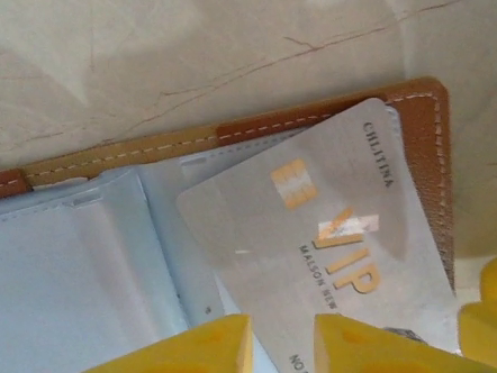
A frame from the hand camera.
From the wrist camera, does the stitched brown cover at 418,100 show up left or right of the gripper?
right
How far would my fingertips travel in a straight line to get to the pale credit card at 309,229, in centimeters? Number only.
3
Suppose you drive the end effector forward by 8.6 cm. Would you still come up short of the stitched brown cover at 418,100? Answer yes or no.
No.
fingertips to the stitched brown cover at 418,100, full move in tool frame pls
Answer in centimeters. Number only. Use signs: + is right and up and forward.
[3, 4, 4]
